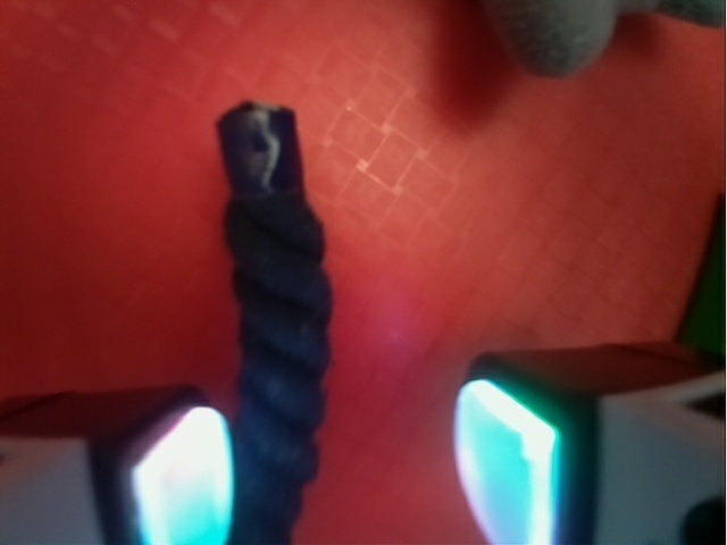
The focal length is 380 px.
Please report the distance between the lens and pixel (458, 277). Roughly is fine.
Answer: Approx. 0.08 m.
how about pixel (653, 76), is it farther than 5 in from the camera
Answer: No.
